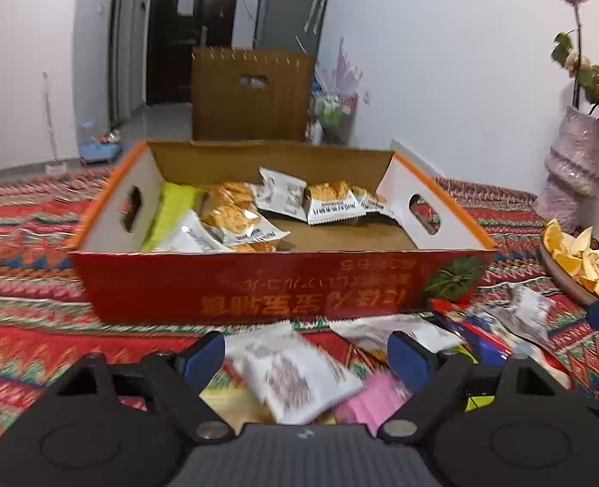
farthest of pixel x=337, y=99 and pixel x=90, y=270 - pixel x=337, y=99
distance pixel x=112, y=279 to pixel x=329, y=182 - 12in
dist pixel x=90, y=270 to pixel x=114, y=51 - 142in
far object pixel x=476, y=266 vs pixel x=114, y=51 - pixel x=114, y=51
